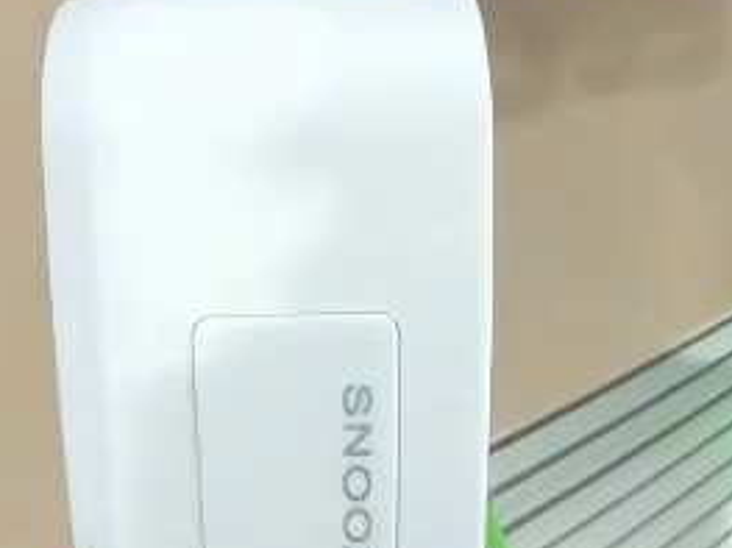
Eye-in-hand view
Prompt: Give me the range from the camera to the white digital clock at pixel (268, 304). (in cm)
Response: 10.0 centimeters

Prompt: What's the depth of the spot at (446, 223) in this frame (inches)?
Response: 4.0 inches

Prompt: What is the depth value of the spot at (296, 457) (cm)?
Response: 10.3 centimeters

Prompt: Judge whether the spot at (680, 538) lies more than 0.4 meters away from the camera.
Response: yes

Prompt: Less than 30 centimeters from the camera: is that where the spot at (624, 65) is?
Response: no

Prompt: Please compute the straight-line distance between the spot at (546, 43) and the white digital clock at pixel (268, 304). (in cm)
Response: 54.4 centimeters

